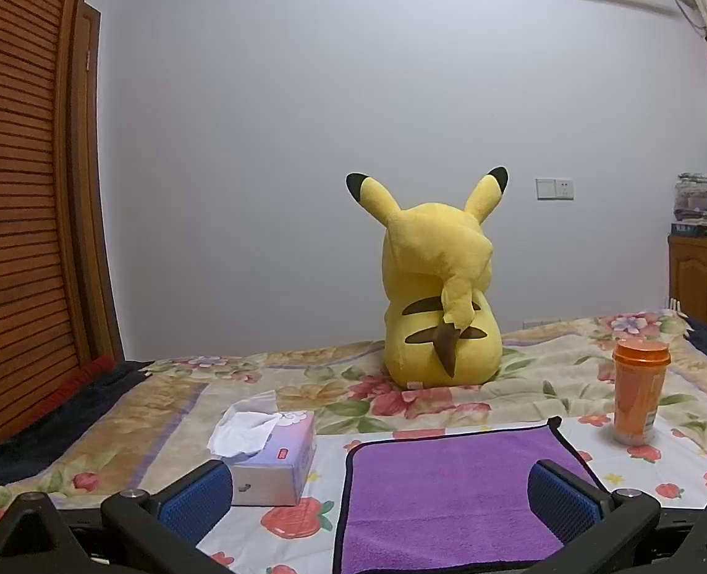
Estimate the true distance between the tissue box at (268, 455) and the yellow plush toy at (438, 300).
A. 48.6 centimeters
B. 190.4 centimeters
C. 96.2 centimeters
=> A
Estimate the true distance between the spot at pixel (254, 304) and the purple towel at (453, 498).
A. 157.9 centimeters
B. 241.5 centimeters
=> A
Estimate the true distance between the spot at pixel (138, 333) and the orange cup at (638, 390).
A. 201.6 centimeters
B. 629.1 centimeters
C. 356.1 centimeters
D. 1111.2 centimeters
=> A
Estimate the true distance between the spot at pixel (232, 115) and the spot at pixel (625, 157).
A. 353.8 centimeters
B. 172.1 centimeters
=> B
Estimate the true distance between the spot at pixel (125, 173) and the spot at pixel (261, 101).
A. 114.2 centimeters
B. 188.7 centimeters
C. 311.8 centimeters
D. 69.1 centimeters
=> D
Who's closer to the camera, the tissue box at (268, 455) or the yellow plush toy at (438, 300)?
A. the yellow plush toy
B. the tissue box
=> B
